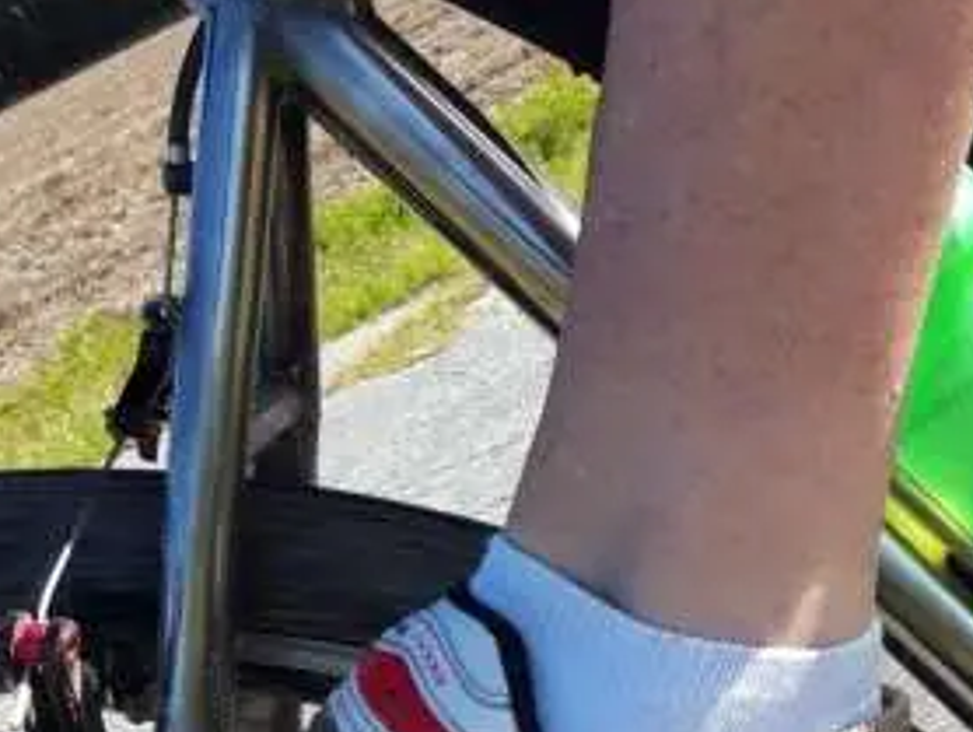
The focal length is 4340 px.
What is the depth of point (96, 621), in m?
1.177
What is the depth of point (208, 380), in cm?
115.3
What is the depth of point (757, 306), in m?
1.057
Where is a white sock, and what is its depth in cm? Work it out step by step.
Pixel: (666, 695)
Opposite edges: (470, 586), (869, 719)
Size in pixels = √((869 − 470)² + (719 − 586)²) = 421 px
True size ≈ 10.5 cm
Depth = focal length × true size / size in pixels = 4340 × 10.5 / 421 = 108.2 cm
